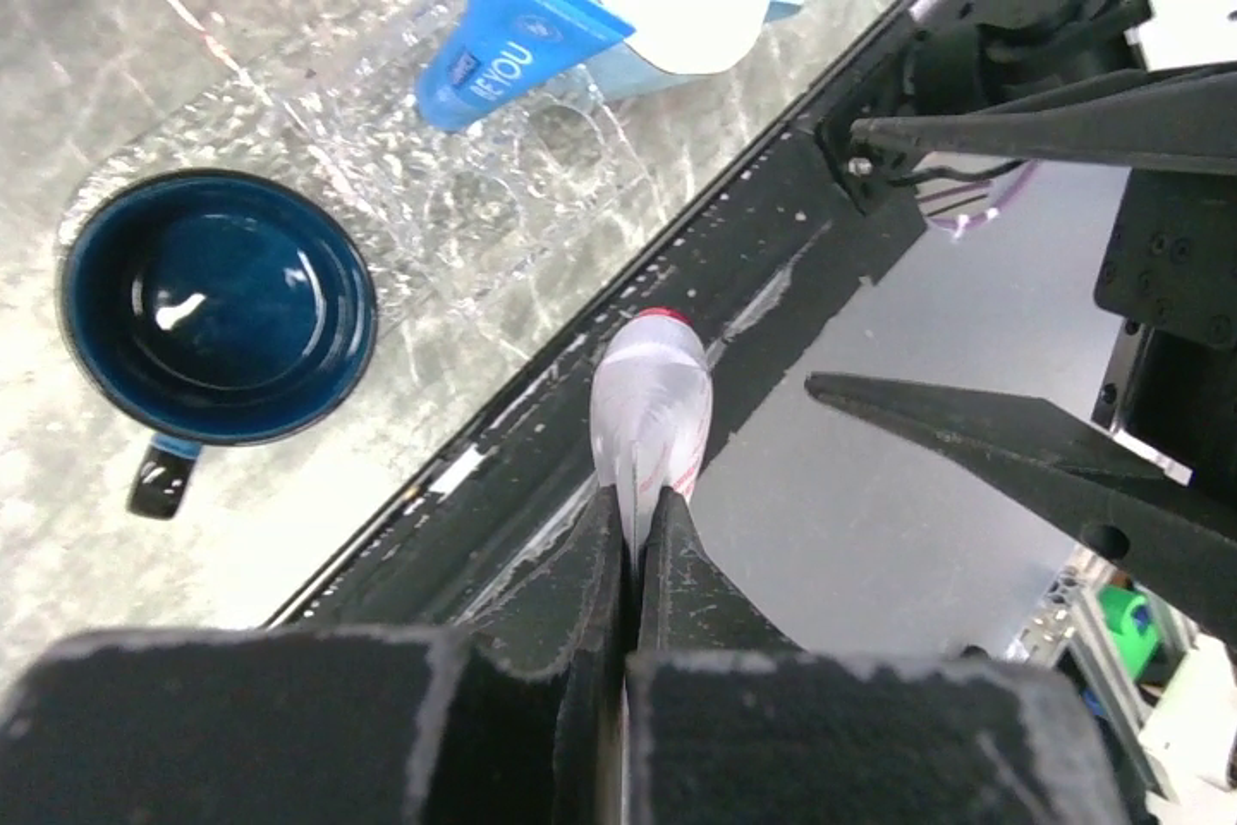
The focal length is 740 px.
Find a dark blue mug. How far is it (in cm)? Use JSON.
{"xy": [217, 296], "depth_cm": 30.0}
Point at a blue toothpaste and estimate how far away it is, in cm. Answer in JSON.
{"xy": [521, 38], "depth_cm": 23.8}
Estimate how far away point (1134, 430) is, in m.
0.197
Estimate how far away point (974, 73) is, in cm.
43.1
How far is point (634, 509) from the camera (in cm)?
12.5
